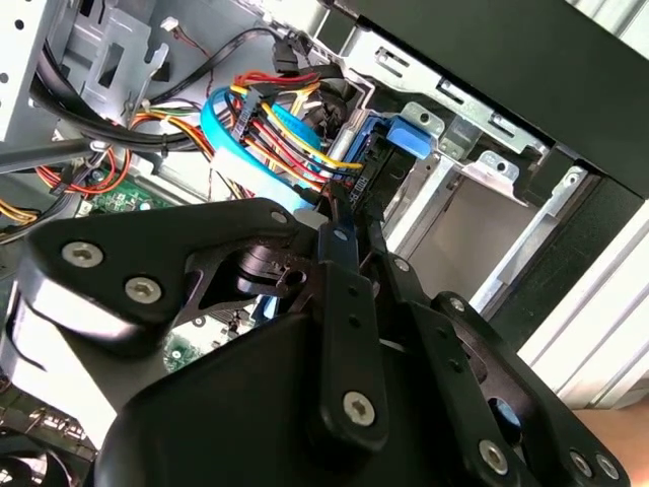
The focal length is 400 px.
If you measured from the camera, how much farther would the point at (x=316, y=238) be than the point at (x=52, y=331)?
56 mm
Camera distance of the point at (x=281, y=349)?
77 mm
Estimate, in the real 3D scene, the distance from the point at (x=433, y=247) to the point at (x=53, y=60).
253 mm
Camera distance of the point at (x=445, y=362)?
85 mm
